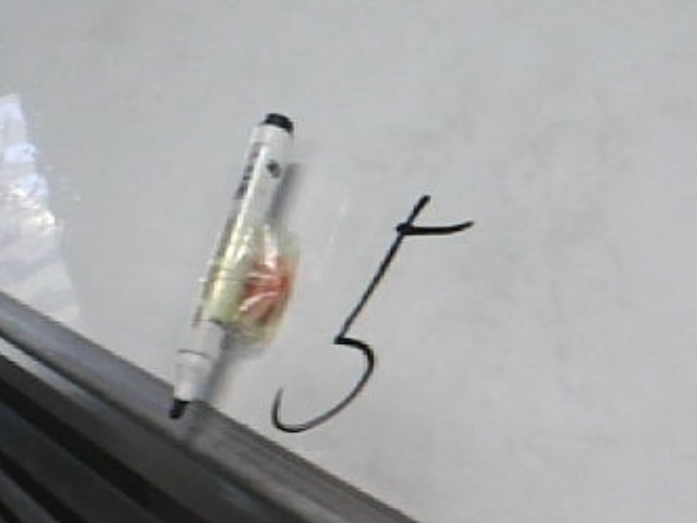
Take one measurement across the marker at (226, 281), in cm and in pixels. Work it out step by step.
Actual span ≈ 12.6 cm
Edges: (182, 413), (282, 117)
Apparent span = √((282 − 182)² + (413 − 117)²) = 312 px
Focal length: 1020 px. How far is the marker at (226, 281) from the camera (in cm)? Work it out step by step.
Distance from the camera = focal length × actual span ÷ apparent span = 1020 × 12.6 ÷ 312 = 41.2 cm
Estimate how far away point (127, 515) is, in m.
0.571
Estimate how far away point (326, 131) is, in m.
0.429
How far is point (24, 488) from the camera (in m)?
0.688
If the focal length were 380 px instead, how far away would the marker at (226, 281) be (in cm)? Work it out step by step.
Distance from the camera = focal length × actual span ÷ apparent span = 380 × 12.6 ÷ 312 = 15.3 cm
